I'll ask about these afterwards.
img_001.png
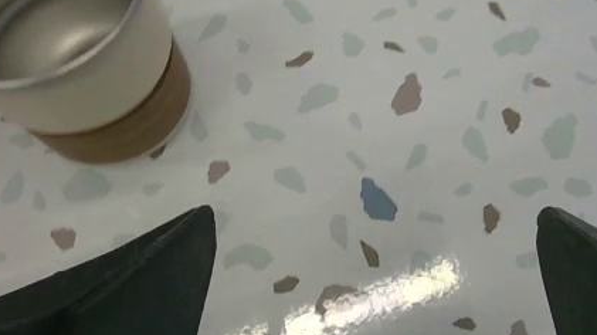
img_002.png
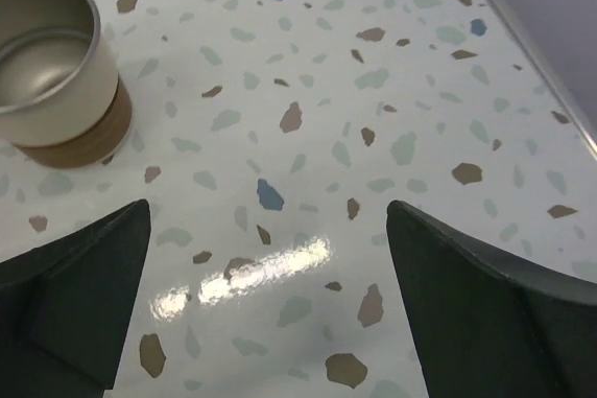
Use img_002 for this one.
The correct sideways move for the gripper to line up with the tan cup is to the left.
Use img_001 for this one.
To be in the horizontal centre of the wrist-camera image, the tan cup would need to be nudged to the right.
